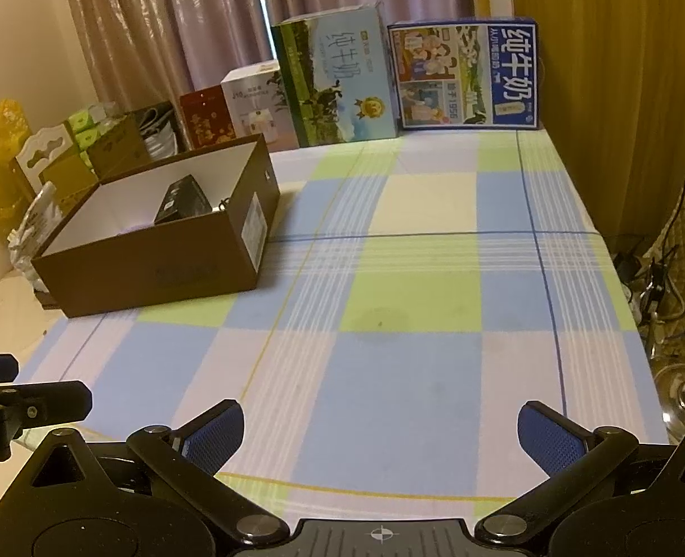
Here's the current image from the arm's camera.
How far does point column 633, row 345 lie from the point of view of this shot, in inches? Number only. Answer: 13.1
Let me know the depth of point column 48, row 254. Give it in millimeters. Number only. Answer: 482
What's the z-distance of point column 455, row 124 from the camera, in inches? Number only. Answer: 30.6
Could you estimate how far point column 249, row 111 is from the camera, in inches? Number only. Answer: 31.7
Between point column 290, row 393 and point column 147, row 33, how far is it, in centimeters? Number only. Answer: 188.3
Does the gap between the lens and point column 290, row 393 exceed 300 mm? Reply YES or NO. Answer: YES
